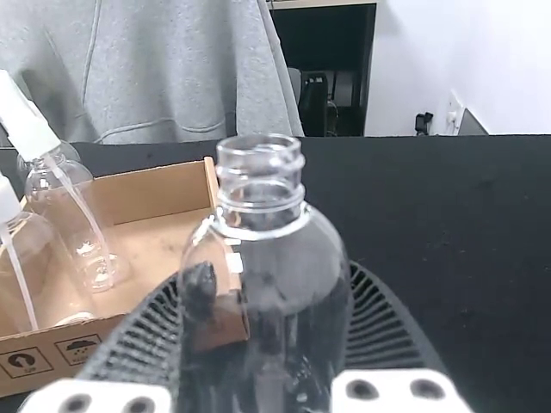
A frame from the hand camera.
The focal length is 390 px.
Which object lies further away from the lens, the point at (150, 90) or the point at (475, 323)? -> the point at (150, 90)
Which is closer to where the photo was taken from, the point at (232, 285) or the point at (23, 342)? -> the point at (232, 285)
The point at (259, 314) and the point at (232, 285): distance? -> 0.4 inches
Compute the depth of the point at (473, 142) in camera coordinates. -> 15.3 inches
